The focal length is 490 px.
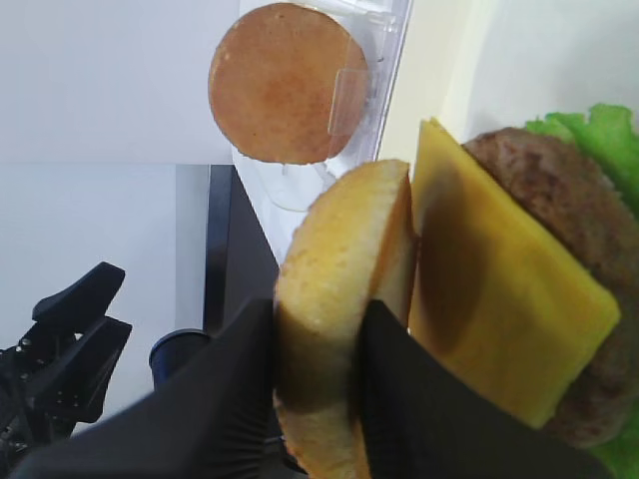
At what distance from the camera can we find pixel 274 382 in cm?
11.2

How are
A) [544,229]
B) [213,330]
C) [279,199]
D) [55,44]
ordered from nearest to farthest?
[544,229]
[279,199]
[55,44]
[213,330]

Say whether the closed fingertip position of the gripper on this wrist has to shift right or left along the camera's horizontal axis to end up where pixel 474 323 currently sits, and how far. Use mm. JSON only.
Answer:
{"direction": "right", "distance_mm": 42}

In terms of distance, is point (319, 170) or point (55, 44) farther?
point (55, 44)

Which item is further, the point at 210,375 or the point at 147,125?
the point at 147,125

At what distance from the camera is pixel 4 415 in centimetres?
34.5

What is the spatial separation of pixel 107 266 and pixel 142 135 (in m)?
0.366

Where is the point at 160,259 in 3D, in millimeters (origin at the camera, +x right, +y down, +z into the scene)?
(-494, 108, 1492)

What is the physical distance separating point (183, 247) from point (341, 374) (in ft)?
4.014

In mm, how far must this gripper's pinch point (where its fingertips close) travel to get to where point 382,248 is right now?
27

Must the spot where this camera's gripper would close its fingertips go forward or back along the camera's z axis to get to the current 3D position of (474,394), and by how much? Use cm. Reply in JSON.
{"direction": "back", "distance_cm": 4.5}

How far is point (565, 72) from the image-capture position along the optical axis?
0.171 meters

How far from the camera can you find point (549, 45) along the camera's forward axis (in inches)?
6.95

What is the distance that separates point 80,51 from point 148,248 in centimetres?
89.7

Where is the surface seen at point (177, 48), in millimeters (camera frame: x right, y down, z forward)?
(-201, -244, 680)

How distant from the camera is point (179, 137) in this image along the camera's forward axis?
0.739m

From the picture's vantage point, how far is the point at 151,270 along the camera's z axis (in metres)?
1.498

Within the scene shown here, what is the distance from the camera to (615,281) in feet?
0.358

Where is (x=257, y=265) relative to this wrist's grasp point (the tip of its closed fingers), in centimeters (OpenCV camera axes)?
(-8.9, 3.2, 54.6)

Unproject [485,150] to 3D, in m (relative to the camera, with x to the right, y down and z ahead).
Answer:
(0.046, -0.021, 0.137)

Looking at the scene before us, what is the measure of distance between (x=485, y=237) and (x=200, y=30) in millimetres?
650

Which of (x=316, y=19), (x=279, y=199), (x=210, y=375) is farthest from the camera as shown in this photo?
(x=279, y=199)

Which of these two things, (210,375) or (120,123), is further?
(120,123)

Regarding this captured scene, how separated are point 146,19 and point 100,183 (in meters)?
0.781

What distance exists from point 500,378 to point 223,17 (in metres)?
0.673

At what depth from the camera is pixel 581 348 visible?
0.343 feet

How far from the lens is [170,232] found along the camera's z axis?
4.791 ft
